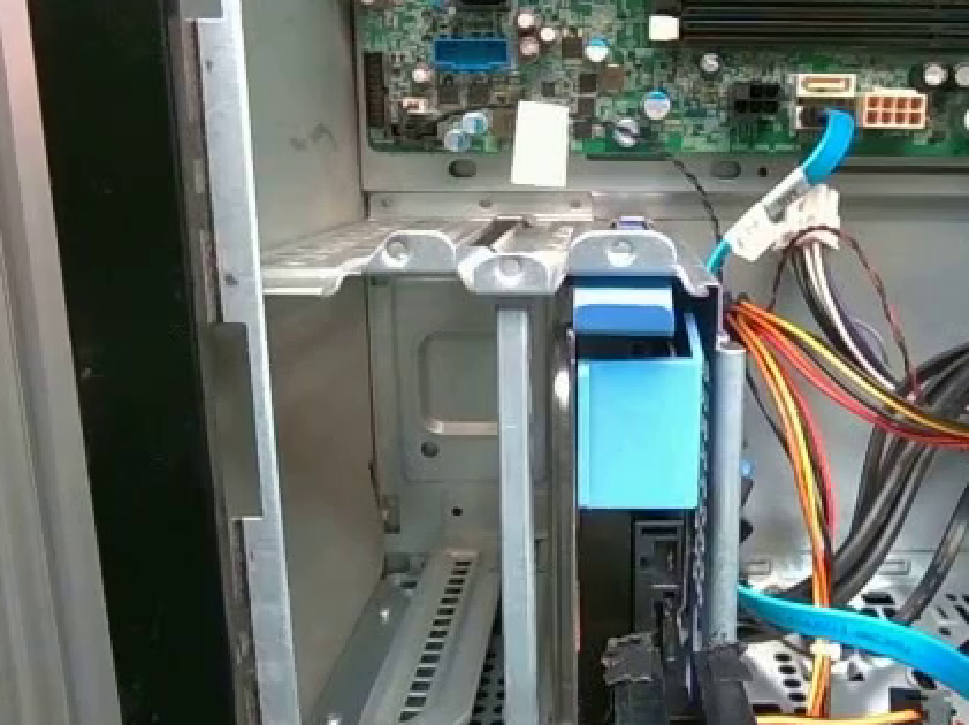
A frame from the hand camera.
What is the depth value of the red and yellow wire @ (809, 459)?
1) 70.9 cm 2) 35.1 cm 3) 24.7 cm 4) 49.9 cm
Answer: 3) 24.7 cm
